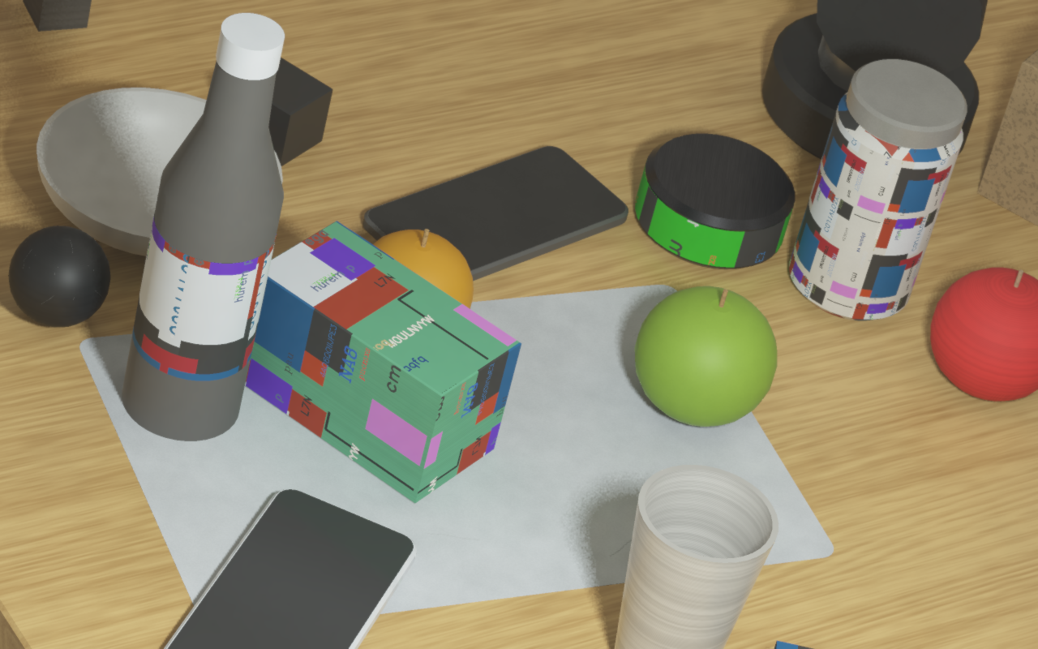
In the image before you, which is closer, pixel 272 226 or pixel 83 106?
pixel 272 226

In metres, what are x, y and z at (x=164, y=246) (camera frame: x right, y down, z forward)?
(-0.171, -0.038, 1.925)

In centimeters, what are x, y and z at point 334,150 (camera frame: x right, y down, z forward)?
(-10.2, -9.6, 220.1)

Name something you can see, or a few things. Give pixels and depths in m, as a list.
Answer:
- box (379, 362): 1.960 m
- jar (878, 190): 2.115 m

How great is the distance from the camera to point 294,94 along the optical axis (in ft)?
7.12

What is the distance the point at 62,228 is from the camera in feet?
6.62

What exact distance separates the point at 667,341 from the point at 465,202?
18.7 cm

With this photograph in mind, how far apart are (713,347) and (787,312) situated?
14.6 cm

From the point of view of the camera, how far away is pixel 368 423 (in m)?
1.98

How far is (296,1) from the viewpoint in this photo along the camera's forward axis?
2.31 m

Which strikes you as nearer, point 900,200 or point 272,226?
point 272,226

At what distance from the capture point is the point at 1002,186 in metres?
2.28

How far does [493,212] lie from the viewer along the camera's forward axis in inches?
85.54

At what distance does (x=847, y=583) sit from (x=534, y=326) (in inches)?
9.10

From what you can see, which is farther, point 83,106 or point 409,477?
point 83,106

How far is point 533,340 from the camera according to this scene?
2.11 m

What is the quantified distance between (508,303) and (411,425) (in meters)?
0.18

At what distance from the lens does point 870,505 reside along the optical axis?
2058 mm
